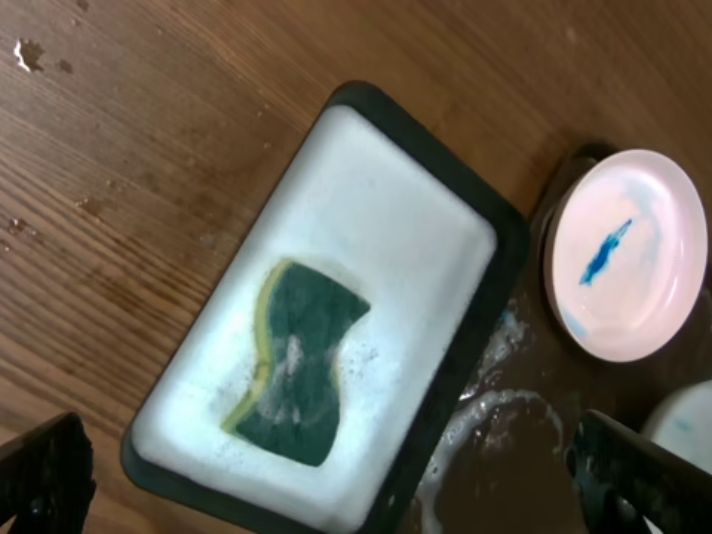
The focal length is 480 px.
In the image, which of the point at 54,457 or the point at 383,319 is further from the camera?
the point at 383,319

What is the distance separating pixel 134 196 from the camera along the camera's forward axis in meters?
0.28

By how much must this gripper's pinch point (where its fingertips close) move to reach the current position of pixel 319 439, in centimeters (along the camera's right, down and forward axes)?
(-1.9, 8.3, 23.0)

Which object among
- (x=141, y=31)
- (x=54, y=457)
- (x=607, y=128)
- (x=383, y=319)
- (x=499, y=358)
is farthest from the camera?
(x=607, y=128)

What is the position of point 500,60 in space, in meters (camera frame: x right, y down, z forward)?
(0.117, -0.169, 0.398)

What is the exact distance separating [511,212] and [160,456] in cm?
31.3

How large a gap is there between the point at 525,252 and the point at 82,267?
32.7 cm

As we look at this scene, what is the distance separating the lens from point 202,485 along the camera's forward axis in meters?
0.29

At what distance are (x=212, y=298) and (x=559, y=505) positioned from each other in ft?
1.17

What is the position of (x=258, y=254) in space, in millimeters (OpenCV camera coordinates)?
(-63, -8, 308)

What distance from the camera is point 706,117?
1.700ft

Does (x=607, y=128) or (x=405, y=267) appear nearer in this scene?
(x=405, y=267)

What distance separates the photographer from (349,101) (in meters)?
0.34

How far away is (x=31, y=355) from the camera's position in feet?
0.84

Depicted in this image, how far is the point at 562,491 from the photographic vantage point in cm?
43.3

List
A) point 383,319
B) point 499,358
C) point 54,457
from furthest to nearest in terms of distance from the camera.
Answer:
point 499,358 > point 383,319 > point 54,457

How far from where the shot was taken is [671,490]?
0.228ft

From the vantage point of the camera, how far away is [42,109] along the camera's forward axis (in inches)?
10.12

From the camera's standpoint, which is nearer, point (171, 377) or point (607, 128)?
point (171, 377)

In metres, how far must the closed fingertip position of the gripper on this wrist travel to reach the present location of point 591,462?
0.05

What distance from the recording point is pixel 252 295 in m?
0.31

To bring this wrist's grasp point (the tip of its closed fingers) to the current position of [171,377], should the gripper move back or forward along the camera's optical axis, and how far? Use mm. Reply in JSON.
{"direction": "forward", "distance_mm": 191}

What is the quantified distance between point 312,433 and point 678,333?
1.312ft

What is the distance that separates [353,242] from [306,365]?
90 millimetres

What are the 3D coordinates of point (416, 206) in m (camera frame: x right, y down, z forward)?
(0.043, -0.044, 0.356)

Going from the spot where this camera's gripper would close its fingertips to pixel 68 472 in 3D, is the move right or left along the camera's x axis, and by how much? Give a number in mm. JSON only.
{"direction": "left", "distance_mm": 47}

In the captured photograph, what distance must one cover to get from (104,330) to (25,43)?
6.47 inches
